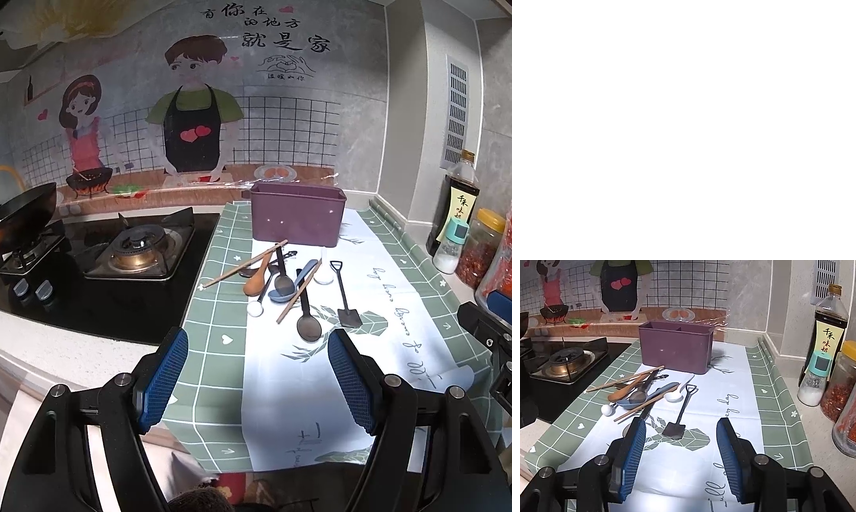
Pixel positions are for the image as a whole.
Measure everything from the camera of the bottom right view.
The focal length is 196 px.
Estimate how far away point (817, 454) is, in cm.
25.3
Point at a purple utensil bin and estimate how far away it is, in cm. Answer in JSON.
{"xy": [677, 347], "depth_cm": 47.3}
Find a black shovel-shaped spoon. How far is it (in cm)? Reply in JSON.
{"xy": [680, 414], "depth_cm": 35.7}
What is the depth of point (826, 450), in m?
0.257
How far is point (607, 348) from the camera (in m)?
0.596
